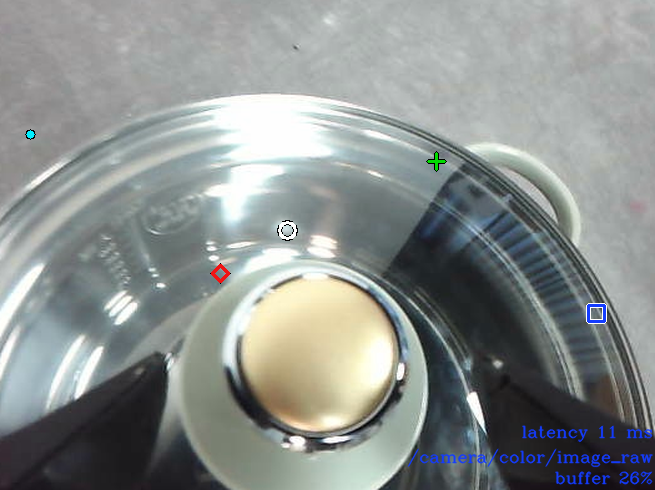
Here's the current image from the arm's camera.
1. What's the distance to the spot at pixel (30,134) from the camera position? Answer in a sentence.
In camera coordinates, the spot at pixel (30,134) has a depth of 378 mm.
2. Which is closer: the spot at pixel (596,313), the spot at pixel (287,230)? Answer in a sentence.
In the depth comparison of the spot at pixel (596,313) and the spot at pixel (287,230), the closer one is the spot at pixel (596,313).
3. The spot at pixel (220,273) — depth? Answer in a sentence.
The depth at the spot at pixel (220,273) is 273 mm.
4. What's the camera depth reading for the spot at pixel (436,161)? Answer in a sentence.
The spot at pixel (436,161) sits 241 mm from the camera.
